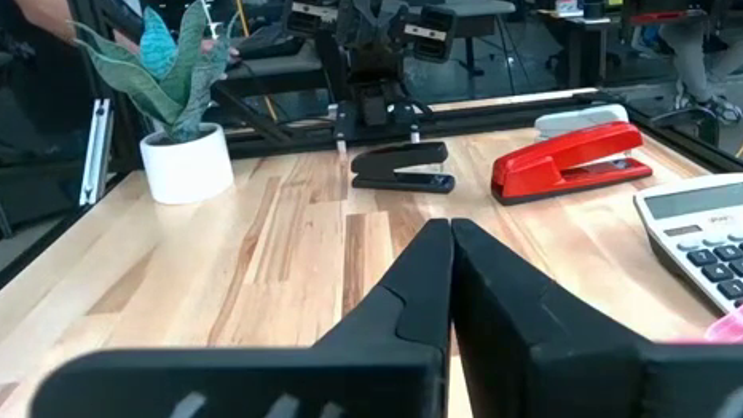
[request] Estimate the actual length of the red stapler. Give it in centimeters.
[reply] 16.4
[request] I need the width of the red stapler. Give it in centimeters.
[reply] 5.7
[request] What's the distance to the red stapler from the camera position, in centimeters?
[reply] 53.3
